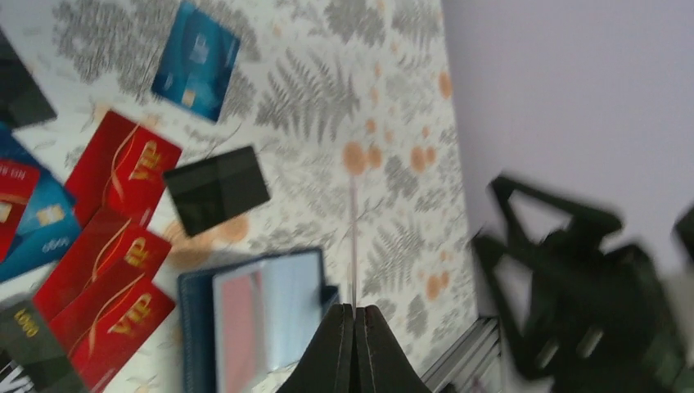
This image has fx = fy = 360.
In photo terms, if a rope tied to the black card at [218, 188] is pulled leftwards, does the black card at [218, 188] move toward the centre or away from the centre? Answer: Away from the centre
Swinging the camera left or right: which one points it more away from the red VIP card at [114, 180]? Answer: Right
